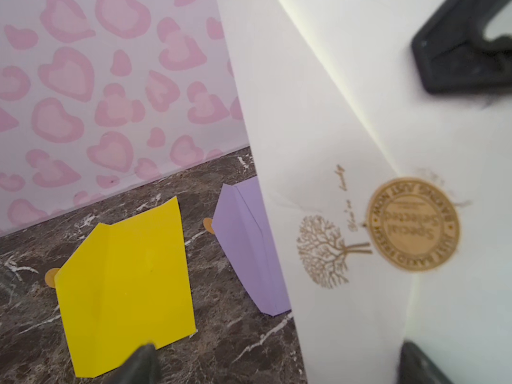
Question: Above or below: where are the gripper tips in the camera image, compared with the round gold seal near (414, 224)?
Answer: below

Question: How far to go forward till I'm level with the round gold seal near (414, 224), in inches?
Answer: 0.3 in

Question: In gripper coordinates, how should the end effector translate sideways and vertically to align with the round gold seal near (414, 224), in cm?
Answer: 3.7 cm right / 4.0 cm up

